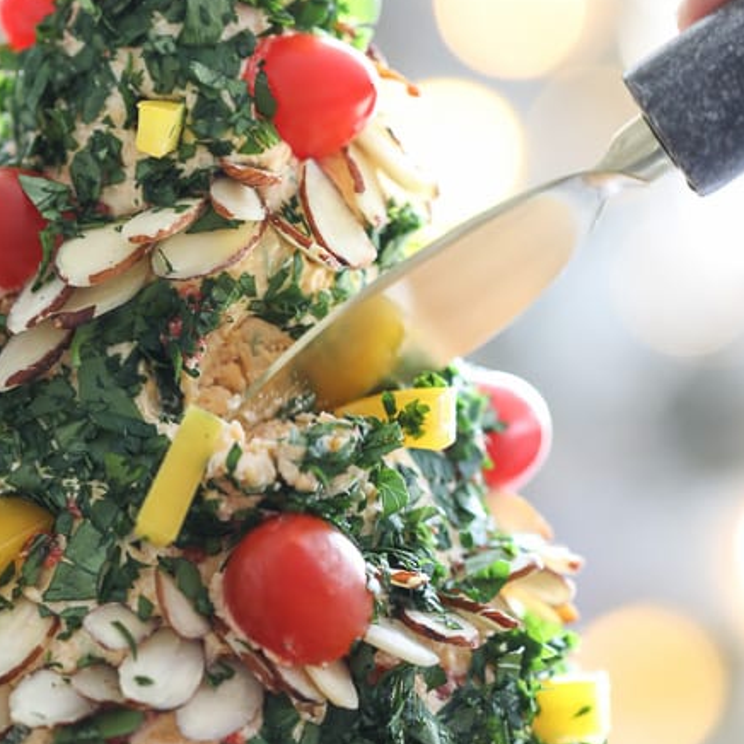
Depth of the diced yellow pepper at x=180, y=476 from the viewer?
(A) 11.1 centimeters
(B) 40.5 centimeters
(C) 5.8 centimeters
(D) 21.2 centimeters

(B) 40.5 centimeters

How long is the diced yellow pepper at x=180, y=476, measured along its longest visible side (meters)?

0.020 meters

